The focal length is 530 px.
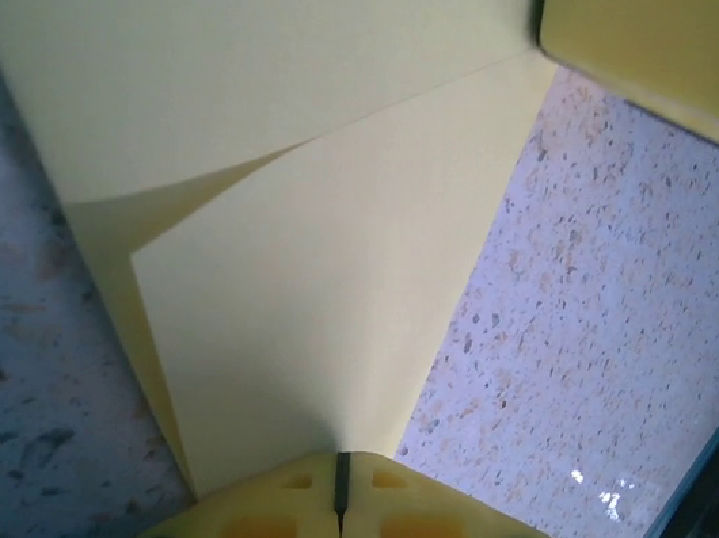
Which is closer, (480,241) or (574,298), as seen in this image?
(480,241)

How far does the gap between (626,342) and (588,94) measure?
9.4 cm

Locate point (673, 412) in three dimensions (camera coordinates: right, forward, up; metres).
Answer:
(0.144, 0.245, -0.066)

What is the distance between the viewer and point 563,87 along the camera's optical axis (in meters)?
0.113

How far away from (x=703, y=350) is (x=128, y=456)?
267mm

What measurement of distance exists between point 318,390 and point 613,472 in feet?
0.570

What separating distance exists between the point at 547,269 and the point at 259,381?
8.1 cm

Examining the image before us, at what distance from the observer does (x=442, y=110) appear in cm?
8.9

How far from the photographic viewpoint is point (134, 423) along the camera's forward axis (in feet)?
0.212

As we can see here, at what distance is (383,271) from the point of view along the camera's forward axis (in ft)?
0.289

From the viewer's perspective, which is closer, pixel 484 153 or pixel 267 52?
pixel 267 52

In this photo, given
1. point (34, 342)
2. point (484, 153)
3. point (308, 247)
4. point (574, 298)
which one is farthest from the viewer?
point (574, 298)

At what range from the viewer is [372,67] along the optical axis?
7.7cm

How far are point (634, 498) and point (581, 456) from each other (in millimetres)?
87

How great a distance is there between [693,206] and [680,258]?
1.8 cm

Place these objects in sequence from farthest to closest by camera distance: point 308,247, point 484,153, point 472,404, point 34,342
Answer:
point 472,404 → point 484,153 → point 308,247 → point 34,342

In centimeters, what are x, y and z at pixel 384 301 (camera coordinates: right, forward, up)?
(0.4, 9.0, -0.6)

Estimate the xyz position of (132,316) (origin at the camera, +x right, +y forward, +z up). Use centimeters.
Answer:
(-2.7, 6.0, -0.6)

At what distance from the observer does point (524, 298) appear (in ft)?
0.406

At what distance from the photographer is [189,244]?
63 mm

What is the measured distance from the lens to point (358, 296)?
0.280ft

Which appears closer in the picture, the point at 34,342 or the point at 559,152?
the point at 34,342

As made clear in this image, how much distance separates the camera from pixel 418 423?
0.353 ft
